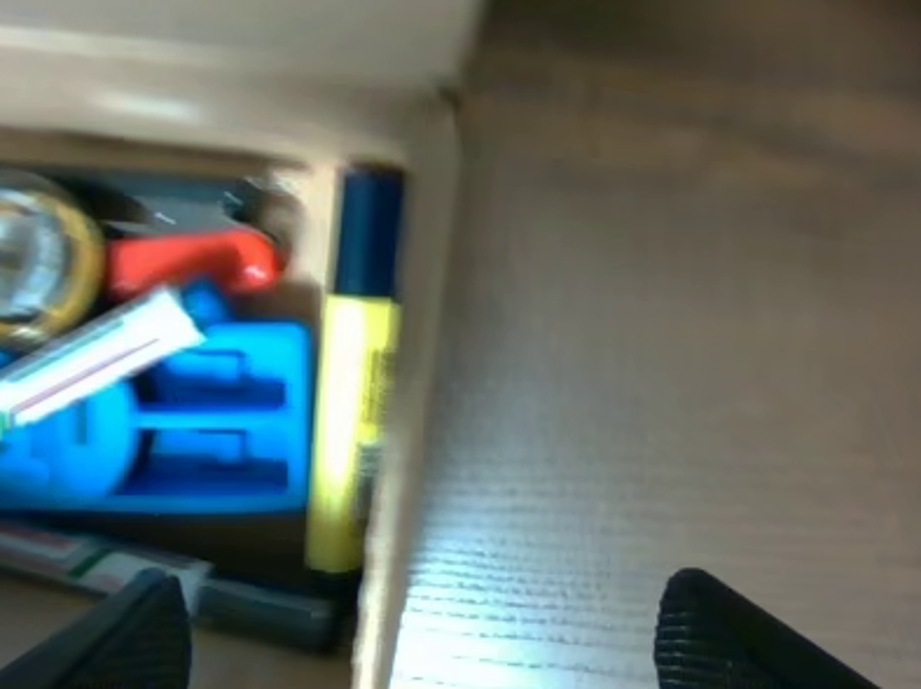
For alignment with the yellow highlighter, the direction of travel is left.
The forward distance from the fingertips along the tool axis to the yellow highlighter is 11.0 cm.
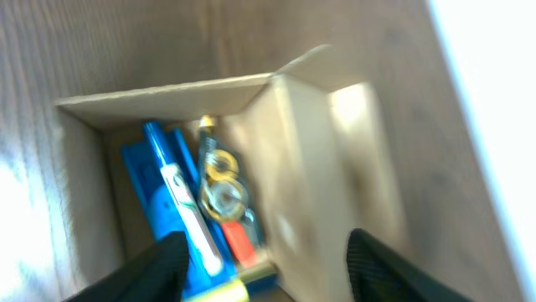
For alignment with the blue marker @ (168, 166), the direction of travel is left.
The forward distance from the fingertips along the tool axis to the blue marker is 11.8 cm.
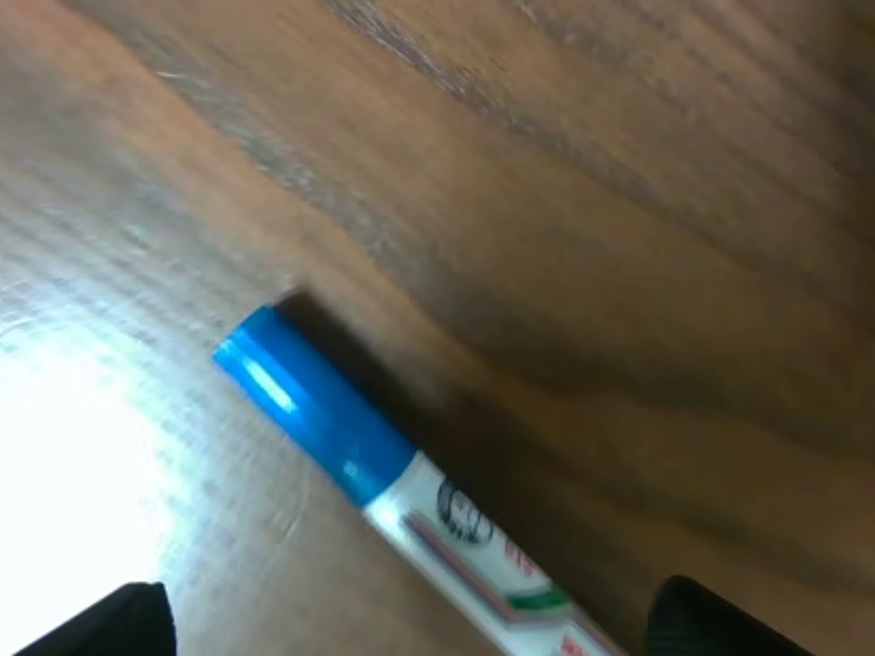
The forward distance from the fingertips along the tool axis to the marker is 2.8 cm.
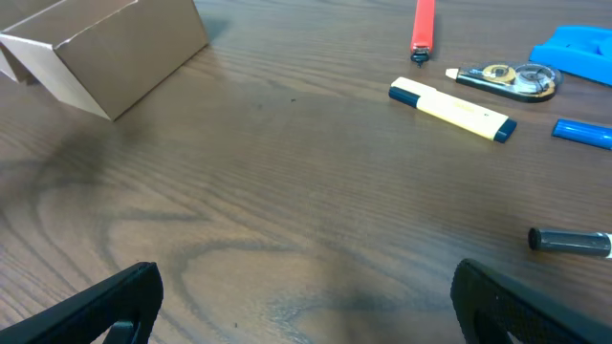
The forward distance from the fingertips along the tool axis to the marker @ (549, 240) is 8.9 cm.
